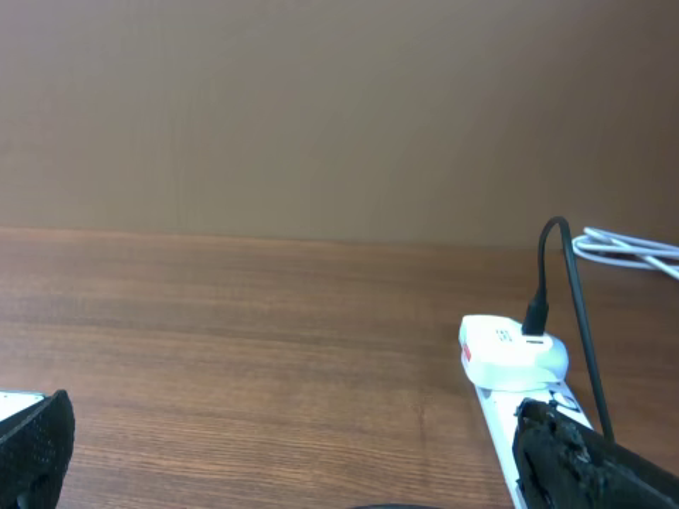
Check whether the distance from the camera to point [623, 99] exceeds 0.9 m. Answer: No
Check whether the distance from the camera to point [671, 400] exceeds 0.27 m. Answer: Yes
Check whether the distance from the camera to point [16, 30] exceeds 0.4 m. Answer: Yes
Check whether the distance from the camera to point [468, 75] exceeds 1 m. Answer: No
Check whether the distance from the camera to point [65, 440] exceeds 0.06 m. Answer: Yes
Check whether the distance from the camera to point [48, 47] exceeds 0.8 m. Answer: No
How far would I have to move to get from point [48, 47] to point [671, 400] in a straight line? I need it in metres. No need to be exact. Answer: About 0.74 m
